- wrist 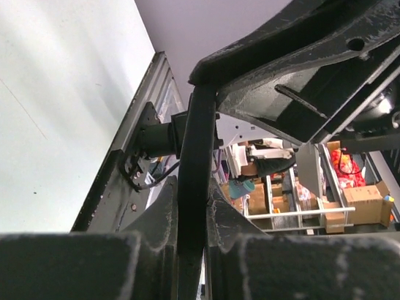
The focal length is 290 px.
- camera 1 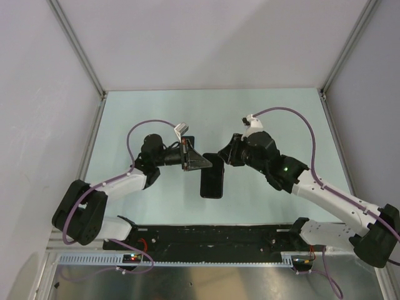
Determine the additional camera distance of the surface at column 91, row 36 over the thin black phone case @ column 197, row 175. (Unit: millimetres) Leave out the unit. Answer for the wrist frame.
334
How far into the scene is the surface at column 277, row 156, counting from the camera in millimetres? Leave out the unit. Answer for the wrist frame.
1590
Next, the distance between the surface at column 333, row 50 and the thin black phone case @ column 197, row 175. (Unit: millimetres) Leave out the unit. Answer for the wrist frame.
103
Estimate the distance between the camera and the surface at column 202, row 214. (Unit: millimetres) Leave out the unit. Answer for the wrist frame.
106
